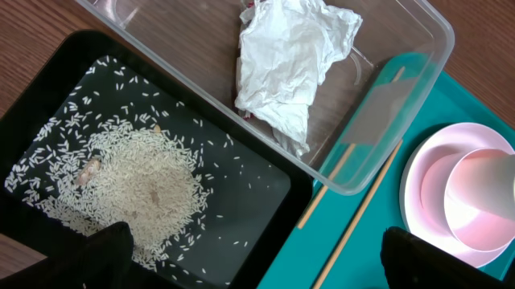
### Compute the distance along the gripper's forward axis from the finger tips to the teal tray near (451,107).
~10.4 in

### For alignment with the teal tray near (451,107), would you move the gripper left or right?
right

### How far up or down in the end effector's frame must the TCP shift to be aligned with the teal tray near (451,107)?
down 1.3 in

